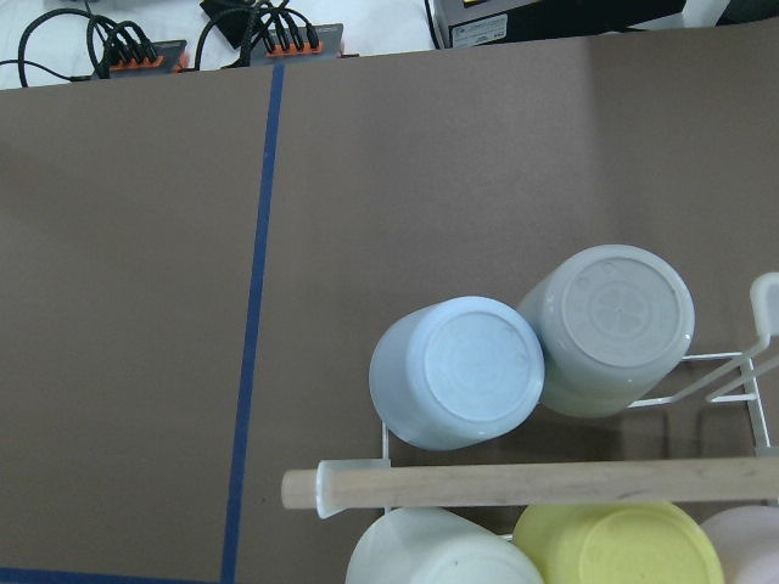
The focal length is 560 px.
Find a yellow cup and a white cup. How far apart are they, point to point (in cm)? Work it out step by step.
Yellow cup: pixel (577, 544), depth ≈ 20.0 cm
White cup: pixel (455, 376), depth ≈ 22.2 cm
Difference in the image plane ≈ 7.0 cm
Depth difference = 22.2 - 20.0 = 2.2 cm
Total distance = √(difference in the image plane² + depth difference²) = √(7.0² + 2.2²) = 7.3 cm
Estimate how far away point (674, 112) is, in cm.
40.3
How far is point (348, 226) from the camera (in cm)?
42.1
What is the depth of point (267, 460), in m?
0.384
